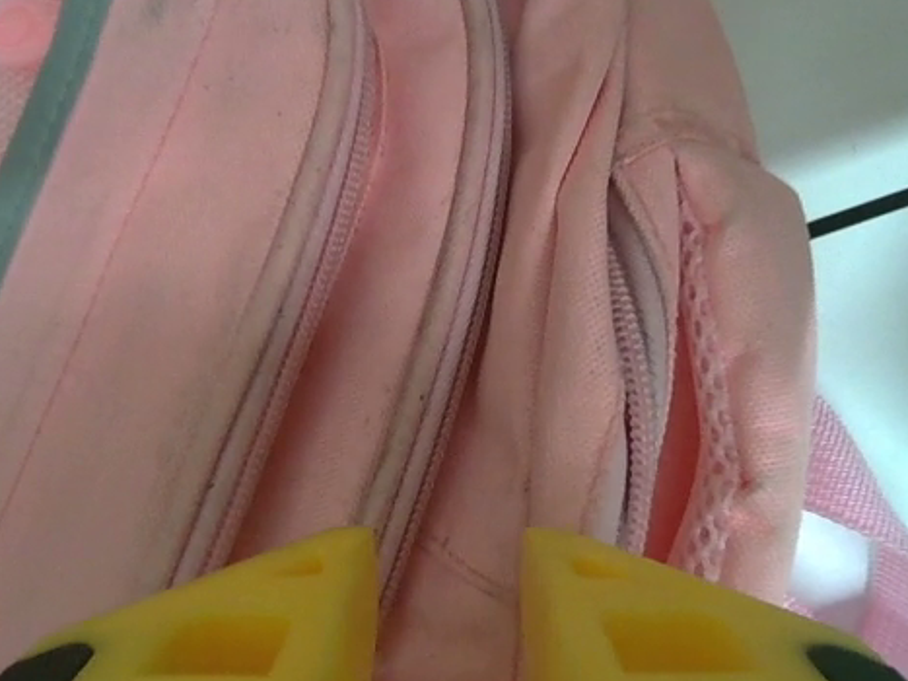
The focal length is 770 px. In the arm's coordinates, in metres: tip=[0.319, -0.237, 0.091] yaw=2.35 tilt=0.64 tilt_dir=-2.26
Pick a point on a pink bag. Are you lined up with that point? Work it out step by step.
Pink bag: at (133, 113)
Going straight down, the gripper lands at: (463, 526)
Gap right in the picture ≈ -0.056 m
Gap up in the picture ≈ 0.068 m
Picture right, in the arm's axes = (cos(yaw), sin(yaw)) = (cos(2.35), sin(2.35)) = (-0.703, 0.711)
Picture up, in the arm's axes = (-sin(yaw), cos(yaw)) = (-0.711, -0.703)
Move = gap right × picture right + gap up × picture up = -0.056 × (-0.703, 0.711) + 0.068 × (-0.711, -0.703) = (-0.009, -0.088) m
Target = tip + move = (0.319, -0.237) + (-0.009, -0.088) = (0.310, -0.325) m
Length of the move = √((-0.009)² + (-0.088)²) = 0.088 m
Lined up (within 0.02 m)? 0.088 ≥ 0.02, so no
